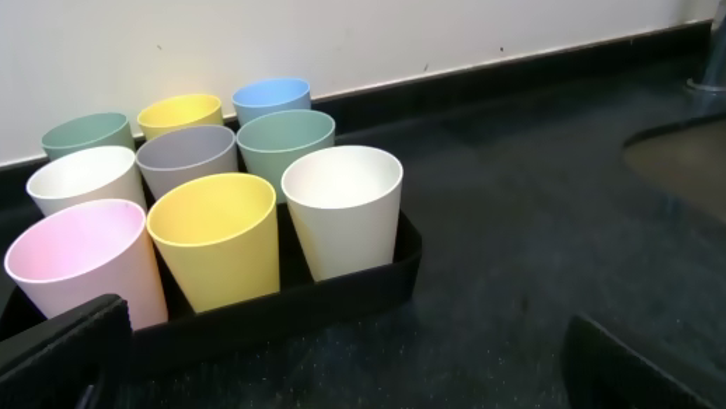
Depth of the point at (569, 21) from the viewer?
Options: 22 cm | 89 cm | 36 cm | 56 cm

56 cm

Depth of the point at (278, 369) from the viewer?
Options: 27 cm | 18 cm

27 cm

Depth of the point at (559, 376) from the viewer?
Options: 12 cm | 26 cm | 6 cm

26 cm

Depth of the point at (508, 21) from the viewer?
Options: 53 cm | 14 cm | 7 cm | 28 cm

53 cm

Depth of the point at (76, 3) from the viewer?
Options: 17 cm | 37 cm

37 cm

